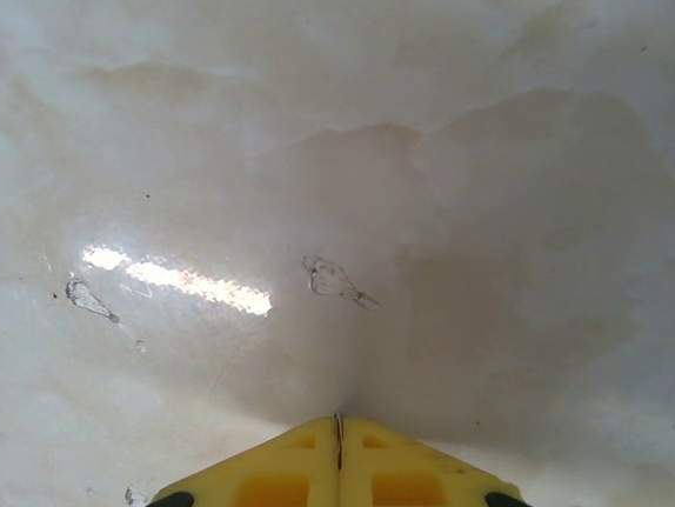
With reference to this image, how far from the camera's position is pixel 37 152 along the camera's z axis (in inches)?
3.43

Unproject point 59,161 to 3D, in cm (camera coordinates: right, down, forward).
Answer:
(-5.2, -1.7, 8.7)

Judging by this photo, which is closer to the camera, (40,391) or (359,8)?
(359,8)

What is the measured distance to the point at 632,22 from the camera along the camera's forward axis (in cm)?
7.0

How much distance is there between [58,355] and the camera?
0.101 metres

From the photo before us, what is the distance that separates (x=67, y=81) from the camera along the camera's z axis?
82mm

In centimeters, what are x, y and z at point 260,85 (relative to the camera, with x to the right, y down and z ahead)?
(-1.3, -2.8, 7.9)

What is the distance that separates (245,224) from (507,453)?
2.83 inches

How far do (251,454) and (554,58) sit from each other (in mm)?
79

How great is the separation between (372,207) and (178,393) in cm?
6.0

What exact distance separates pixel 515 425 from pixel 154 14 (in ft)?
0.333

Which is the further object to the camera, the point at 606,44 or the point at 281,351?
the point at 281,351

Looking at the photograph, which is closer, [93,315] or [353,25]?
[353,25]

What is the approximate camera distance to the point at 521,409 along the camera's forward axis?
92 millimetres

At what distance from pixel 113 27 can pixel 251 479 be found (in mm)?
77

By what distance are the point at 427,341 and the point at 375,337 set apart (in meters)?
0.010

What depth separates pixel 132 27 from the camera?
78 millimetres

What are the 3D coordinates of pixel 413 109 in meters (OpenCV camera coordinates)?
(0.013, -0.024, 0.077)

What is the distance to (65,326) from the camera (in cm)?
9.9

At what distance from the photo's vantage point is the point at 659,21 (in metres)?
0.069

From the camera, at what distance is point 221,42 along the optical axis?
0.077 meters
